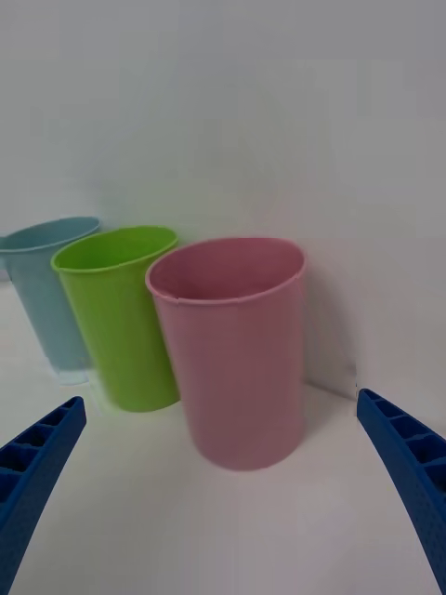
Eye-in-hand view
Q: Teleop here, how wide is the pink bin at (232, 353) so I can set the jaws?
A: Something like 137 mm.
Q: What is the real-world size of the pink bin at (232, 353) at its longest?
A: It comes to about 262 mm.
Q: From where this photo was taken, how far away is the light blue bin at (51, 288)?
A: 532 mm from the camera.
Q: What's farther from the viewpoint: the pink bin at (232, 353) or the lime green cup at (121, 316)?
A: The more distant is the lime green cup.
